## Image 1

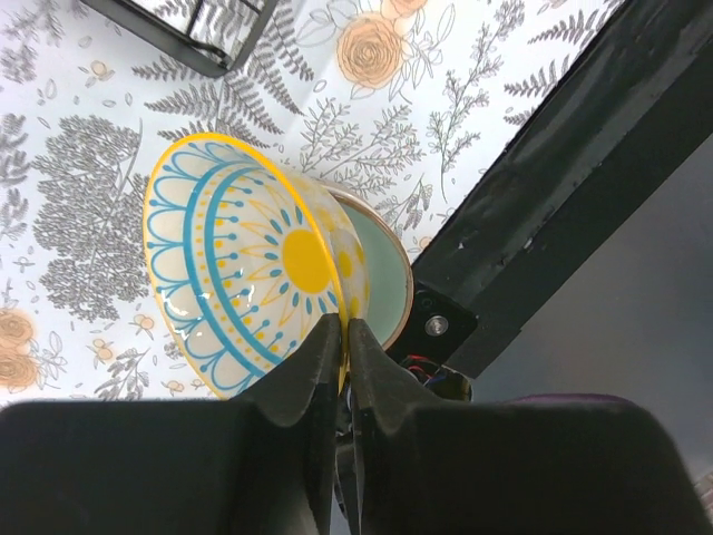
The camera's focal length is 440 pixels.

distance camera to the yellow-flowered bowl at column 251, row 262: 197 mm
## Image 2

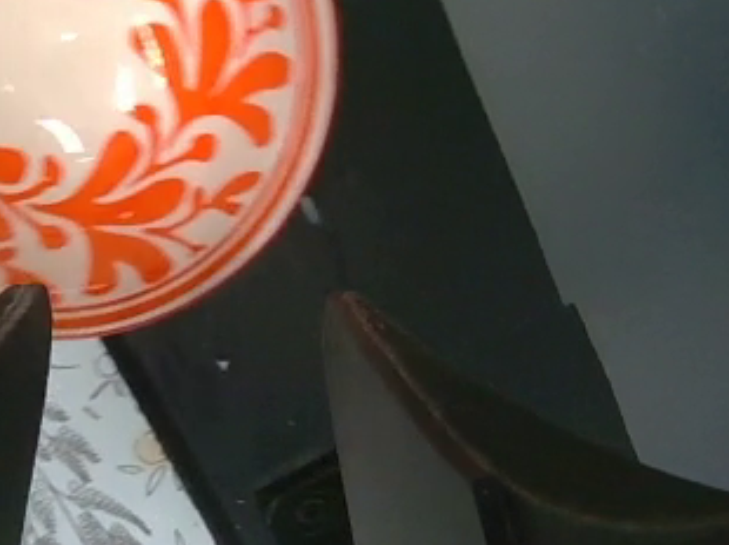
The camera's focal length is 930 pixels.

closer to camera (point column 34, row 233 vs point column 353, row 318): Point column 353, row 318
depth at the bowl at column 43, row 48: 200 mm
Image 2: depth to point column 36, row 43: 199 mm
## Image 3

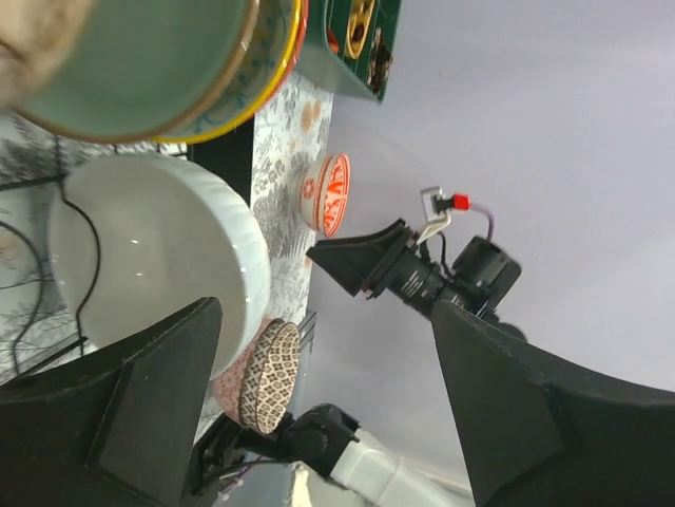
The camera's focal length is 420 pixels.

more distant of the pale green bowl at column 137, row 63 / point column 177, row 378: The pale green bowl at column 137, row 63
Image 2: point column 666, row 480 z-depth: 84 mm
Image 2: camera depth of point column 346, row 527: 285 mm
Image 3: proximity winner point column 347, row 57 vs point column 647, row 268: Point column 347, row 57
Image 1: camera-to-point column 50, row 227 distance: 294 mm
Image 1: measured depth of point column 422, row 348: 380 mm
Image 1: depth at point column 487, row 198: 321 mm
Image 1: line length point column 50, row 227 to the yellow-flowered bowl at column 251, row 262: 187 mm
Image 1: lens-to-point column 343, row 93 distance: 273 mm
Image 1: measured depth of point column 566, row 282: 364 mm
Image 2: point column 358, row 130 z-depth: 252 mm
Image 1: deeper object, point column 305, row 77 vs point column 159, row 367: Point column 159, row 367
